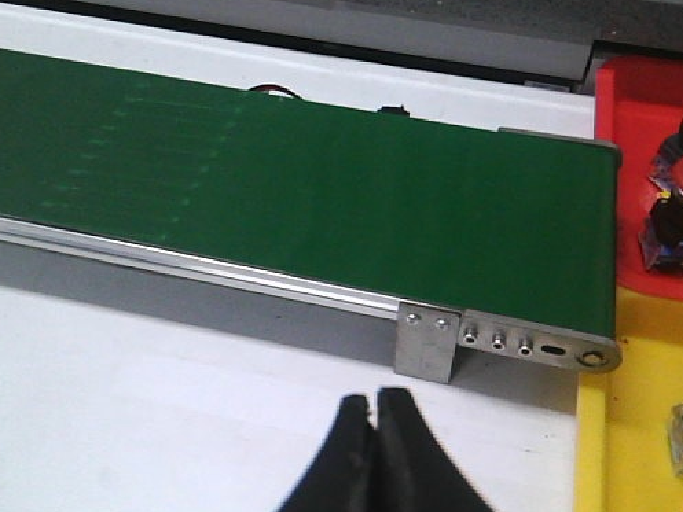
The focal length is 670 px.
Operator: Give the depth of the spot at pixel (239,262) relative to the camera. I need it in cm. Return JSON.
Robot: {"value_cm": 36.9}
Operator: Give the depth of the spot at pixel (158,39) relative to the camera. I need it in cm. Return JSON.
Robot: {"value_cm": 64.1}
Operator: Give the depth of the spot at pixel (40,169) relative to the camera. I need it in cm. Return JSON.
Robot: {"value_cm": 42.1}
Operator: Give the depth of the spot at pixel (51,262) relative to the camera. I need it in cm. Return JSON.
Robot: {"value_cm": 46.7}
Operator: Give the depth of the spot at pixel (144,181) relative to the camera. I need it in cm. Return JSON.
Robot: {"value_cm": 41.2}
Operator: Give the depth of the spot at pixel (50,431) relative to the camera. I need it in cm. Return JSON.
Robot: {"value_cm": 38.5}
